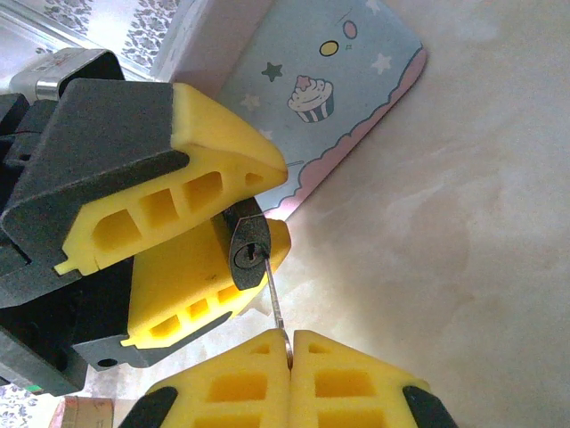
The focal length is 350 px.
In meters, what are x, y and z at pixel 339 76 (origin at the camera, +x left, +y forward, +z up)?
(-0.020, 0.125, 0.051)

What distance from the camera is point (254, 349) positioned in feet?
0.261

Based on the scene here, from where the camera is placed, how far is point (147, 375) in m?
0.274

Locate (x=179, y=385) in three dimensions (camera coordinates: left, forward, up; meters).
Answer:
(0.020, 0.065, -0.031)

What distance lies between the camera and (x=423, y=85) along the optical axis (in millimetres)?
126

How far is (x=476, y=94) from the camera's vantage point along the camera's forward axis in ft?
0.349

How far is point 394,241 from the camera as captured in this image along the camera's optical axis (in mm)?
114

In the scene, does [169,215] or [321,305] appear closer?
[169,215]

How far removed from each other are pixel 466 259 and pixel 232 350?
6.4 cm

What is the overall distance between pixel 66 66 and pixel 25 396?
652mm

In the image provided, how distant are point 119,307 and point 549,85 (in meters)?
0.134

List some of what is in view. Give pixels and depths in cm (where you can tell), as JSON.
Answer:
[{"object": "thin silver key", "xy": [275, 299]}, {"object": "tiny dark padlock", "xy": [248, 253], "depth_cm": 10.3}, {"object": "pale blue tin", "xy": [329, 89], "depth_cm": 12.7}]

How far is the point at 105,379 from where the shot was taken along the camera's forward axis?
1.256ft

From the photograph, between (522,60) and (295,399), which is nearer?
(295,399)

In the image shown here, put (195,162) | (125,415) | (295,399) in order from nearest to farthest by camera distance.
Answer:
(295,399) → (195,162) → (125,415)

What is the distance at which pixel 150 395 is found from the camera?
62 mm

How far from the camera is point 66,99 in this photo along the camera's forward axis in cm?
9.3

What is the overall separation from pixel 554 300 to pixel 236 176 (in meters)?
0.077
